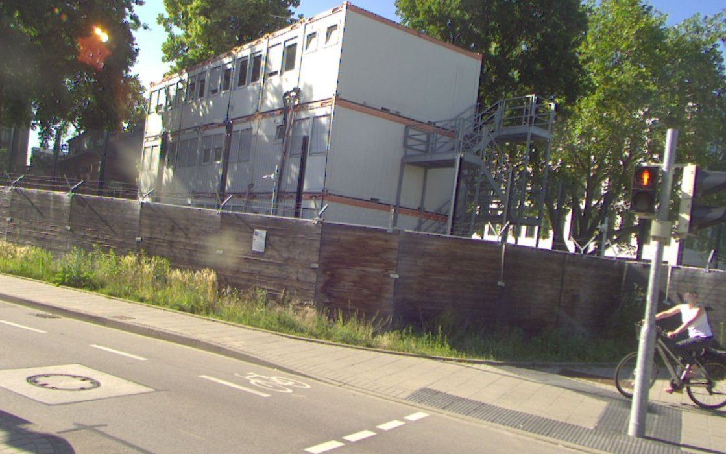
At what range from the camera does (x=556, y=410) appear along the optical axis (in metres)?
8.43

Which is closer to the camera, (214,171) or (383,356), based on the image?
(383,356)

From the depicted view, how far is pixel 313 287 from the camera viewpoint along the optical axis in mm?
12441

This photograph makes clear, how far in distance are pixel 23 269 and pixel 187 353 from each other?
7868 millimetres

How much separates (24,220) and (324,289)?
9.36 m

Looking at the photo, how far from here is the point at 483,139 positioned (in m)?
20.0

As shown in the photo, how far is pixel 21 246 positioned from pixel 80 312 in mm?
7195

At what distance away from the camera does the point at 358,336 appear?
11.4m

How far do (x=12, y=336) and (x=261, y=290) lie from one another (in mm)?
5201

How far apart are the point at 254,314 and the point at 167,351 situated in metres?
3.48

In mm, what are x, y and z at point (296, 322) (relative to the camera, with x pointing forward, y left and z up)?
(11748, 1240, -1703)

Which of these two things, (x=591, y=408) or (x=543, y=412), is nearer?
(x=543, y=412)

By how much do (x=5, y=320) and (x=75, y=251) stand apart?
20.8ft

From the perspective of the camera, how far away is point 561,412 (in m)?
8.39

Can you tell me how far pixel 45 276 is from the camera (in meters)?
14.2

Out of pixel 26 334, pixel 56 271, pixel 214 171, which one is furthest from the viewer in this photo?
pixel 214 171

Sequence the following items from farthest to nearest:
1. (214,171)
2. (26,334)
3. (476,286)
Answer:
(214,171)
(476,286)
(26,334)

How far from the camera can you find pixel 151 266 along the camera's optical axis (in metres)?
14.1

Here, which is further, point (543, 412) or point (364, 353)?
point (364, 353)

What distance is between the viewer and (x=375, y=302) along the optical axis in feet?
40.1

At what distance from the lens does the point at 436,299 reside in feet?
41.5

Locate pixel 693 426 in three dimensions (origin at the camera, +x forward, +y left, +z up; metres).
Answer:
(8.61, -4.22, -2.48)

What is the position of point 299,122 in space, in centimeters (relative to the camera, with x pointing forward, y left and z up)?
(2107, 211, 330)
